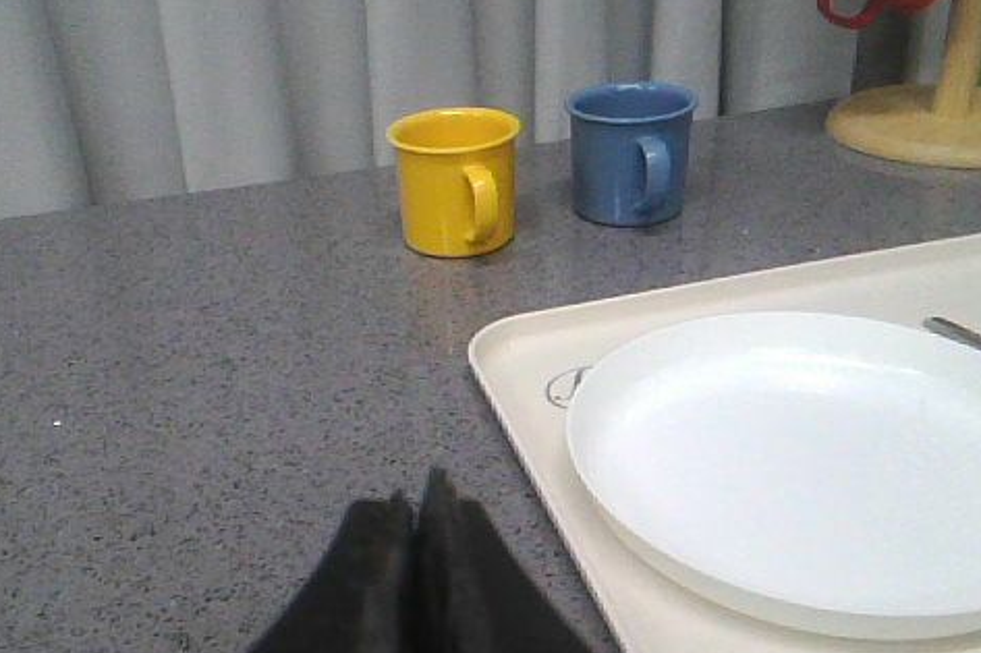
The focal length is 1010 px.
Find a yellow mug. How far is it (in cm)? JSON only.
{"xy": [449, 220], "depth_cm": 58.6}
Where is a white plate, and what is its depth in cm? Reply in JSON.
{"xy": [841, 475], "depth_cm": 38.9}
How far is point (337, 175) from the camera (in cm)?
74.3
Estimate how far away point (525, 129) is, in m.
0.78
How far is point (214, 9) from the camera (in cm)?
67.4
